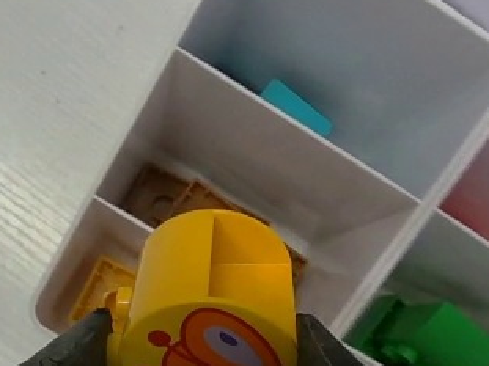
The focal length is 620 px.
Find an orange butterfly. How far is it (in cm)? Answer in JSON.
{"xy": [211, 303], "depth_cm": 12.1}
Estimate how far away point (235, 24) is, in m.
0.249
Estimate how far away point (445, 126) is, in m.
0.213
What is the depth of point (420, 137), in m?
0.229
